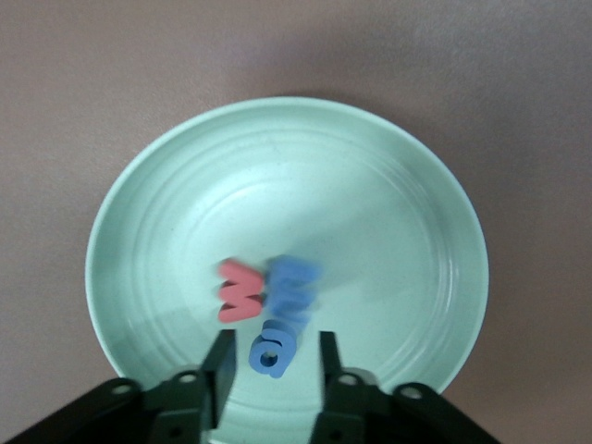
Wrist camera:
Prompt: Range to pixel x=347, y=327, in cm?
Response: Approximately 20.8 cm.

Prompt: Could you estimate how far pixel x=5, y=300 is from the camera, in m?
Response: I'd say 0.205 m.

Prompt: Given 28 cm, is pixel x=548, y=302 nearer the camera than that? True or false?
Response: true

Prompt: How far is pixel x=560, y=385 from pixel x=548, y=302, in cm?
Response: About 6.5 cm.

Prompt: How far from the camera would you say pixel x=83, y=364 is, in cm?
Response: I'd say 22.0 cm.

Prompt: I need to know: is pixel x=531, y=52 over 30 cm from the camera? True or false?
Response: false

